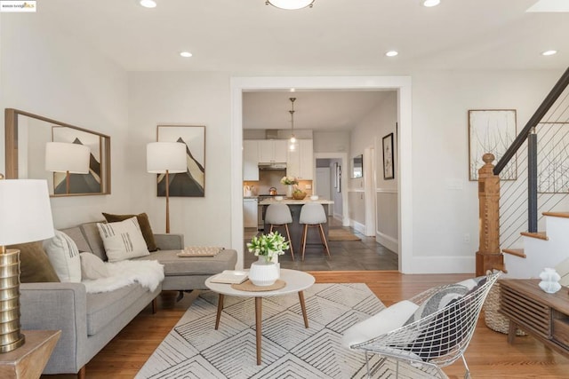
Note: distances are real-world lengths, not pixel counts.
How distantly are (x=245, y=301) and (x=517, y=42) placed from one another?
388 cm

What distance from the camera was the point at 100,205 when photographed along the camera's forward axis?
3.73 meters

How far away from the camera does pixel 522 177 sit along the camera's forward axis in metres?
4.36

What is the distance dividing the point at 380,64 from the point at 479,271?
263 centimetres

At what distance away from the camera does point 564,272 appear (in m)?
2.57

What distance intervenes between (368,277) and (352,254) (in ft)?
4.51

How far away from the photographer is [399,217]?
4.42 metres

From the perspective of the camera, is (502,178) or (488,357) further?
(502,178)

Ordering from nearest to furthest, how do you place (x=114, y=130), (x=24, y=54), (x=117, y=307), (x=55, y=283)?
(x=55, y=283)
(x=117, y=307)
(x=24, y=54)
(x=114, y=130)

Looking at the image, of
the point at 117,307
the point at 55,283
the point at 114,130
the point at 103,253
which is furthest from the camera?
the point at 114,130

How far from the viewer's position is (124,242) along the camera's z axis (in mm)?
3178

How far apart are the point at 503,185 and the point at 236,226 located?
3473 millimetres

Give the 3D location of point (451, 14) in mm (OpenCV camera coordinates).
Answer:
(1461, -1535, 2969)

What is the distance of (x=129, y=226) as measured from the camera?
332 cm

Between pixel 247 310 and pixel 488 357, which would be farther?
pixel 247 310

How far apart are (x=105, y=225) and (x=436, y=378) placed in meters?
2.92

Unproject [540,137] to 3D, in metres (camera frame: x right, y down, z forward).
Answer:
(3.30, -0.68, 4.36)

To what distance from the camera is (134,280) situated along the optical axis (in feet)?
8.21

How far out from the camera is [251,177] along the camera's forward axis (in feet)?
28.9

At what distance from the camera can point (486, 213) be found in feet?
11.0

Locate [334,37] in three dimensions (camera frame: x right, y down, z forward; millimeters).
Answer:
(509, -1539, 3430)

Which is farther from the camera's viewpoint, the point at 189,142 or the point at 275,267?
the point at 189,142

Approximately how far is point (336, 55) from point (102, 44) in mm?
2519
